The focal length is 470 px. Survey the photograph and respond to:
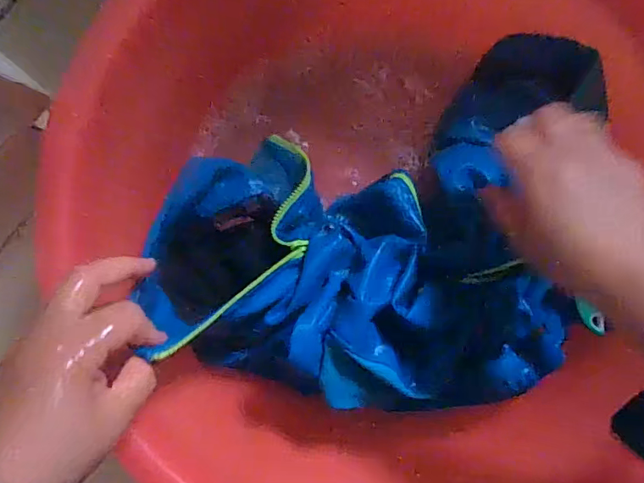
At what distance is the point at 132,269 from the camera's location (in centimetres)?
30.0

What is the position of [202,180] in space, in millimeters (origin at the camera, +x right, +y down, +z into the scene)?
(-104, -54, 419)

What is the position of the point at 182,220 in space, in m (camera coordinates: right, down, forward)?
(-0.119, -0.018, 0.410)

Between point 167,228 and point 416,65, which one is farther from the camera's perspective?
point 416,65

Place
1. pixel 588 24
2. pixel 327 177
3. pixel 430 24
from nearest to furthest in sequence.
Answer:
pixel 588 24
pixel 430 24
pixel 327 177

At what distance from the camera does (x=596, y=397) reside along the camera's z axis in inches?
14.58

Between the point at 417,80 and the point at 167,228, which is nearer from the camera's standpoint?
the point at 167,228

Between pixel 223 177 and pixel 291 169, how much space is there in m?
0.07

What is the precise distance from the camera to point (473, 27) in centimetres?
41.7

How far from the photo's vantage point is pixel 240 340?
0.40 meters

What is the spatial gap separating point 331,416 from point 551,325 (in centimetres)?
21.1

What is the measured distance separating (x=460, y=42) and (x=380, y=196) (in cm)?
16.2

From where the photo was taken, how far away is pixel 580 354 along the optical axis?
1.246 feet

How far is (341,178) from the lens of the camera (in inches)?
19.01

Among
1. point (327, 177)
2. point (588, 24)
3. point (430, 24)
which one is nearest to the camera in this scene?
point (588, 24)

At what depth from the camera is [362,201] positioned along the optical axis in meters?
0.42

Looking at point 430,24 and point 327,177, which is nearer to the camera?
point 430,24

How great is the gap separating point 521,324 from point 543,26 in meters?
0.25

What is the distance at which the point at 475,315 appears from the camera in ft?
1.26

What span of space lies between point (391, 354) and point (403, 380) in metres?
0.02

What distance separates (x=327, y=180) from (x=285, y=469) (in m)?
0.28

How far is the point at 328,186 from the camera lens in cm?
48.3

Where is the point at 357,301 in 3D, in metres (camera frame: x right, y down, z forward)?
(0.028, 0.047, 0.369)
